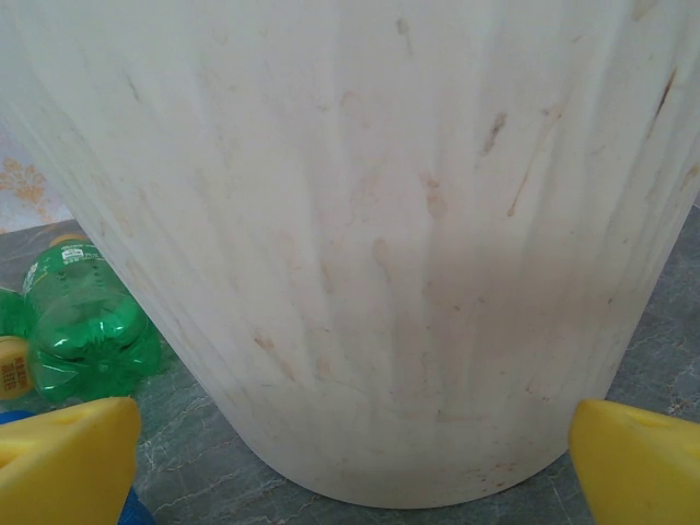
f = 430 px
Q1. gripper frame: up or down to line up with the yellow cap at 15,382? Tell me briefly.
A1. It's down.

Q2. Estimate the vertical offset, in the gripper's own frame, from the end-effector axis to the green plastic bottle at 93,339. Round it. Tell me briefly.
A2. Shift 0.06 m down.

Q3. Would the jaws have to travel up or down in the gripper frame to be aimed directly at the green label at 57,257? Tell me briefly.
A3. Go down.

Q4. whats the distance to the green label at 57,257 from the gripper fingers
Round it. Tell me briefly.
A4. Distance is 0.25 m.

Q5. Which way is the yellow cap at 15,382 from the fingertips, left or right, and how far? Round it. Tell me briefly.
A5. Should be 0.18 m to the left.

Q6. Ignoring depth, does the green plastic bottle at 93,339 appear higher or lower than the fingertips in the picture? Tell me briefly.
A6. In the picture, the green plastic bottle at 93,339 appears higher than the fingertips.

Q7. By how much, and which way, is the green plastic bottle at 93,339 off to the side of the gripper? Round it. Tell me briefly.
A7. 0.13 m to the left or so.

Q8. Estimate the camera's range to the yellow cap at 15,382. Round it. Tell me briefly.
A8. Roughly 0.23 m.

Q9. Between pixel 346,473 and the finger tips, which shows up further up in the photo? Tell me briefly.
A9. In the photo, the finger tips appear further up.

